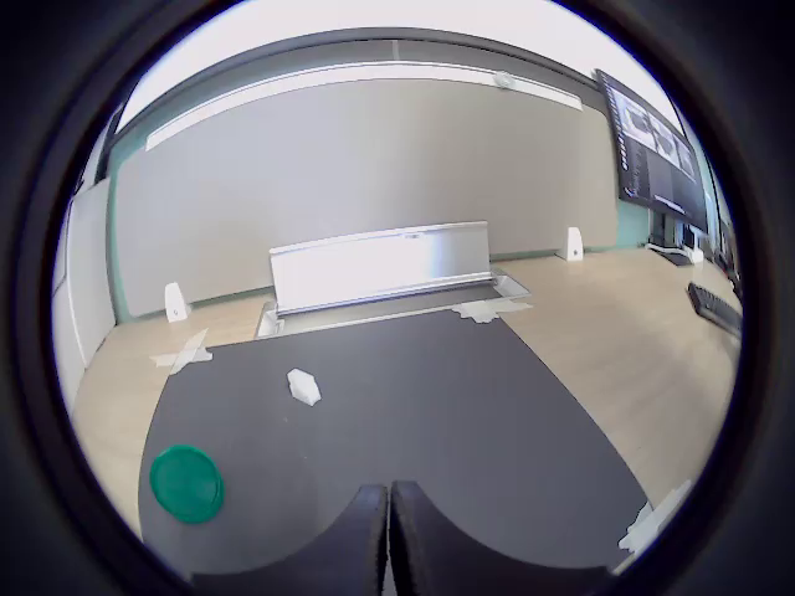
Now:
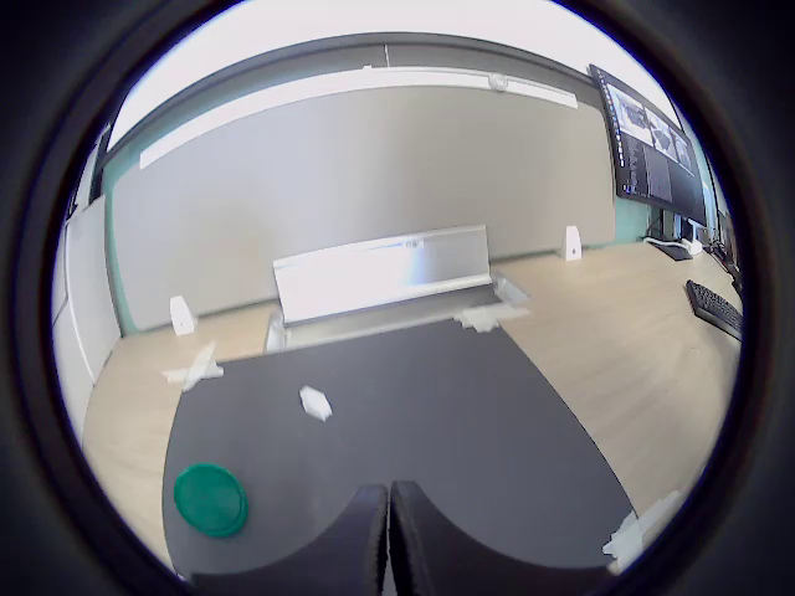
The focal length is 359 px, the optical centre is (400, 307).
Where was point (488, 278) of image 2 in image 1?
[489, 276]
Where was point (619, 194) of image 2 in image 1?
[621, 197]
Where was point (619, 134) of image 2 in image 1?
[622, 137]
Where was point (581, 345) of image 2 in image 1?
[585, 339]
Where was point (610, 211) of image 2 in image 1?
[612, 214]
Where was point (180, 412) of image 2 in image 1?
[165, 395]
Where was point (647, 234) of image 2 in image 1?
[649, 240]
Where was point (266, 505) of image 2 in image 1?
[244, 492]
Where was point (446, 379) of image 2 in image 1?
[444, 367]
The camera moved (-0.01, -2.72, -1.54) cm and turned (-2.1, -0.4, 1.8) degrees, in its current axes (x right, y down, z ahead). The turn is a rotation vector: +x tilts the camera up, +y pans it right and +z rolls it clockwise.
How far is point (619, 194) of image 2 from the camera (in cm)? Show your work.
Same point in image 1: (621, 197)
Lens distortion: too large to triangulate
Depth by eye ≈ 54.4 cm
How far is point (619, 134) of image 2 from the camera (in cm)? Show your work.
Same point in image 1: (622, 137)
Lens distortion: too large to triangulate
Depth by eye ≈ 47.4 cm
